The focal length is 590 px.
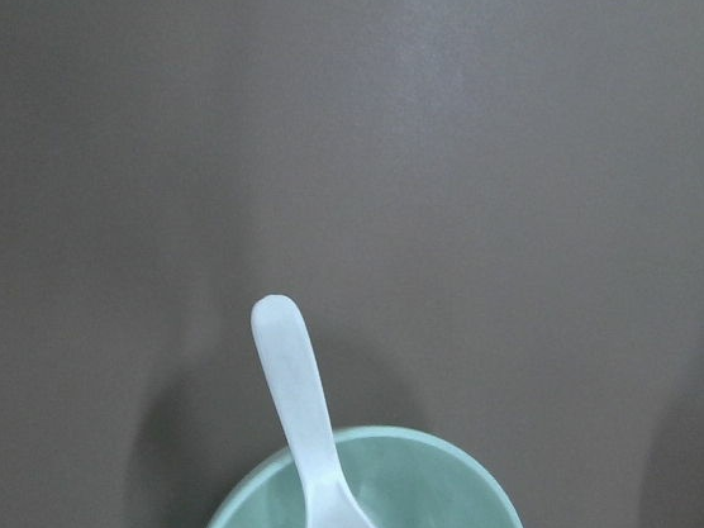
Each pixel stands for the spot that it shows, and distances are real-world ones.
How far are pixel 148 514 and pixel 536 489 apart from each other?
0.179 metres

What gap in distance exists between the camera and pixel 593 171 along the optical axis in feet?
1.007

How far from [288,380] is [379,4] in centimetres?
17.7

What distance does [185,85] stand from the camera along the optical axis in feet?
0.814

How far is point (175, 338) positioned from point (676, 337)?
0.258 meters

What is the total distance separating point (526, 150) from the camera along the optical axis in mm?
296

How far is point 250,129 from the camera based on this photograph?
0.255 m

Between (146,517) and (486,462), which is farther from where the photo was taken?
(486,462)

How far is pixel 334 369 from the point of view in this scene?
258 mm

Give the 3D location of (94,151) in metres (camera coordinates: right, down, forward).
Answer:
(-0.103, -0.045, 0.236)

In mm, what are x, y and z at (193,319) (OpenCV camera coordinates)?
(-66, 23, 242)

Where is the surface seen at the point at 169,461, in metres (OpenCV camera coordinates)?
(-0.074, 0.080, 0.235)

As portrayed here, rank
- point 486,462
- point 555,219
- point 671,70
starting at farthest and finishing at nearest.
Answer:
point 671,70
point 555,219
point 486,462

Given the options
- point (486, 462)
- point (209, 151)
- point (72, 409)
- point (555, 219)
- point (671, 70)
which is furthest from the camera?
point (671, 70)

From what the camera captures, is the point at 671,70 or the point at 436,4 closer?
the point at 436,4

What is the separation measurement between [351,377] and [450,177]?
0.105 m

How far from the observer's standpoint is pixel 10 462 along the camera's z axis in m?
0.218

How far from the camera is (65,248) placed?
0.230 metres

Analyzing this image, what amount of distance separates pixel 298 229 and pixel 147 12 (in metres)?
0.109

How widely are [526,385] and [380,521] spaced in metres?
0.096

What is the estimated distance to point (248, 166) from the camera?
0.254m

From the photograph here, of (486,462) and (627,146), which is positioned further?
(627,146)

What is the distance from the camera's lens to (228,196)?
25.0 centimetres
